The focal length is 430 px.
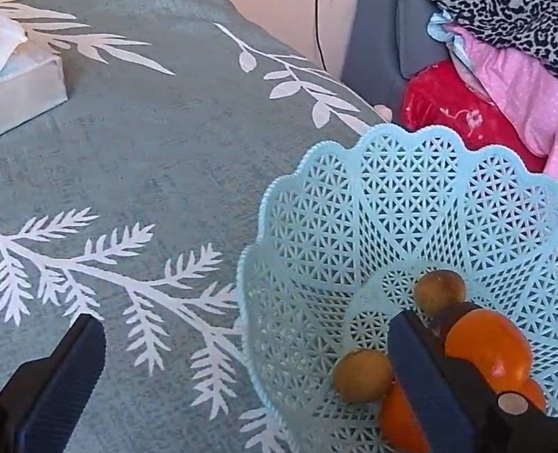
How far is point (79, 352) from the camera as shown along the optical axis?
92 mm

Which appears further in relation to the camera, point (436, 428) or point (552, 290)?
point (552, 290)

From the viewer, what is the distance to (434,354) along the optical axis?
0.310 feet

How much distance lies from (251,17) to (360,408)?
1.284 meters

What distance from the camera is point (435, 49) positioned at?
1287 mm

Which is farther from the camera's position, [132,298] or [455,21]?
[455,21]

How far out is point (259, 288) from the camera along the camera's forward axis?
171 mm

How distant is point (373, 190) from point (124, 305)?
146 mm

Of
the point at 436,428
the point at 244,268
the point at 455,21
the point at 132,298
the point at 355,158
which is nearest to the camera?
the point at 436,428

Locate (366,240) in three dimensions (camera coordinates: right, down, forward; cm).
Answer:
(4.9, 0.8, 23.8)

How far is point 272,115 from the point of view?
1.042 feet

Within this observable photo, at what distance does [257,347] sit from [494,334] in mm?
97

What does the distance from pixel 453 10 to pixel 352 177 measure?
4.149 ft

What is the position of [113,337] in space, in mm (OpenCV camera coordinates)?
(-77, 53, 186)

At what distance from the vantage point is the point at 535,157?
3.517 feet

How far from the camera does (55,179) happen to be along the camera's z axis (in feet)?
0.791

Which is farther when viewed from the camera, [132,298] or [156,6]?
[156,6]

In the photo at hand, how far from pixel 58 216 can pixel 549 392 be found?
0.291 meters

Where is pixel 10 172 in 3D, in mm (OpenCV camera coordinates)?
(-173, -33, 236)

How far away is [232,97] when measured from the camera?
329mm

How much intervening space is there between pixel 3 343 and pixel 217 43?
1.088 feet

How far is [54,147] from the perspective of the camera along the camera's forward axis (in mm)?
259

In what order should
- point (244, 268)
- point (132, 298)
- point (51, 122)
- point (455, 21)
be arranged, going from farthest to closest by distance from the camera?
1. point (455, 21)
2. point (51, 122)
3. point (132, 298)
4. point (244, 268)
